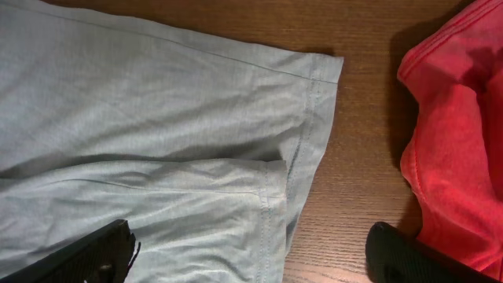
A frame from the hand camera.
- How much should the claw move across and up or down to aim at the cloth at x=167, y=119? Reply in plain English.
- Pointing the fingers straight at the cloth at x=167, y=119 calls for a shift of 6.7 cm left and 0.2 cm up.
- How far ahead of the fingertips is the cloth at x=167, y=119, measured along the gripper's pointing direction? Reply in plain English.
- For the fingertips to be even with the cloth at x=167, y=119, the arm must advance 12.2 cm.
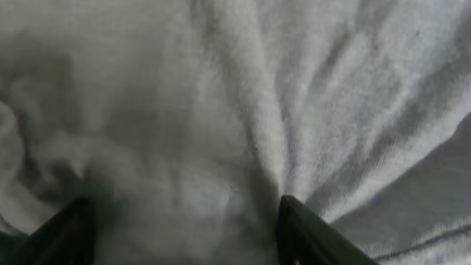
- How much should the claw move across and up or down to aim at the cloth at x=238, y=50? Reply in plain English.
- Pointing the fingers straight at the cloth at x=238, y=50 calls for a shift of 1.3 cm right and 4.2 cm up.
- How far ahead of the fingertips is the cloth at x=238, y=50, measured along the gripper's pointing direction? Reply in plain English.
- For the fingertips to be even with the cloth at x=238, y=50, the arm must advance 1.3 cm.
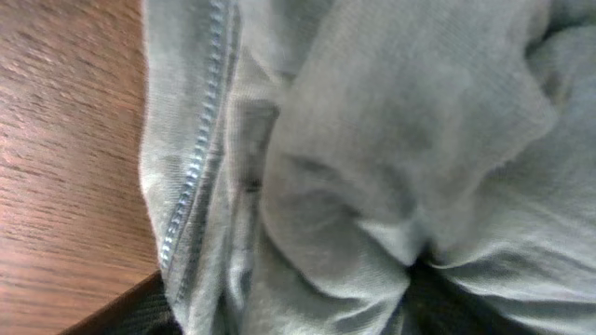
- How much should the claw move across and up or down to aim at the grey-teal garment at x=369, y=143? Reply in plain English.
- Pointing the fingers straight at the grey-teal garment at x=369, y=143 calls for a shift of 1.7 cm right and 4.6 cm up.
